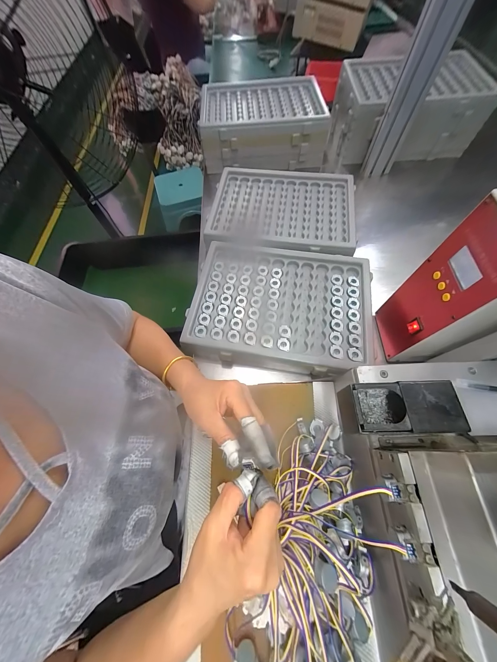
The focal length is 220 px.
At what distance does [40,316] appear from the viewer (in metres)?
0.19

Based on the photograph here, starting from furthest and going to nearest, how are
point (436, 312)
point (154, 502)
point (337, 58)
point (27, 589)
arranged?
point (337, 58) > point (436, 312) > point (154, 502) > point (27, 589)

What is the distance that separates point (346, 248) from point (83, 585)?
0.68 metres

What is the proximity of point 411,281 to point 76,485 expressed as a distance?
0.54 metres

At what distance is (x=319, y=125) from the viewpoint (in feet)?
2.40

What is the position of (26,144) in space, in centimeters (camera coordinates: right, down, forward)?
(-72.9, -61.2, 73.4)

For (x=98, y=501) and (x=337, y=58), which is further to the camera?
(x=337, y=58)

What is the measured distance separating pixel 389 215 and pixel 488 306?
2.024 ft

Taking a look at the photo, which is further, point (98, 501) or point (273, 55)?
point (273, 55)

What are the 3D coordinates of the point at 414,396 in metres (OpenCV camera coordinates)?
(0.186, 0.073, 0.250)

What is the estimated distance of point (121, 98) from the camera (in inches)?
60.64

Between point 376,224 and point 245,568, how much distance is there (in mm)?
865

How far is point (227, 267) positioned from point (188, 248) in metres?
0.43

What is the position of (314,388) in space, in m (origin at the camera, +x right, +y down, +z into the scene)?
(0.123, 0.107, 0.416)

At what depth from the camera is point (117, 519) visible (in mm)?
192

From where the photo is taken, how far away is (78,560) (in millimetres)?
166

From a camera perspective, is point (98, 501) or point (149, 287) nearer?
point (98, 501)

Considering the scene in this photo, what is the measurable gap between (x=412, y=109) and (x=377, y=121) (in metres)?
0.10

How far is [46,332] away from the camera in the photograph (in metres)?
0.19

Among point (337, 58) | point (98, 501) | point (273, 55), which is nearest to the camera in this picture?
point (98, 501)

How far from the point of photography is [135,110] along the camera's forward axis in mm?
1371

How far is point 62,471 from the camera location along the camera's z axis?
175 millimetres

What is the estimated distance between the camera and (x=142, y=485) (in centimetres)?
21.7
